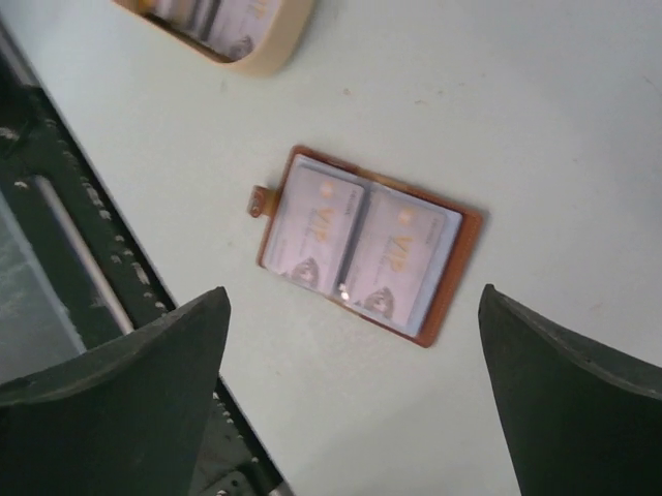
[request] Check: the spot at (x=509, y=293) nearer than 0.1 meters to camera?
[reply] No.
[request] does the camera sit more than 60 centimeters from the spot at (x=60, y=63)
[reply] No.
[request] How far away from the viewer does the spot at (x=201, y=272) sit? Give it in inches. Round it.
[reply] 16 inches.
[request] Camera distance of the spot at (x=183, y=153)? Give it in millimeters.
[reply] It's roughly 409 millimeters from the lens.
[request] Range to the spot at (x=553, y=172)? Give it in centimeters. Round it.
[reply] Roughly 27 centimeters.
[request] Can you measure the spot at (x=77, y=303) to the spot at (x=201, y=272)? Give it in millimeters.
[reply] My estimate is 170 millimeters.
